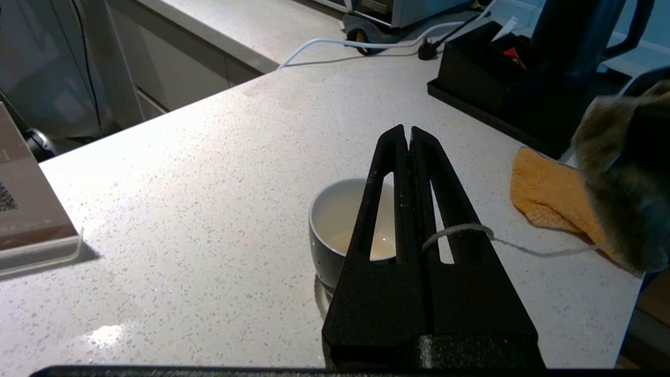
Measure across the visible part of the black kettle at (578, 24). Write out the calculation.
Physical size ≈ 19.2 cm
Edge pixels: (540, 14), (639, 40)
Apparent size = sqrt((639 - 540)^2 + (40 - 14)^2) = 102 px
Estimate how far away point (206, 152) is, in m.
0.513
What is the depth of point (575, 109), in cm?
65.6
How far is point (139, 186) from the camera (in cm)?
45.9
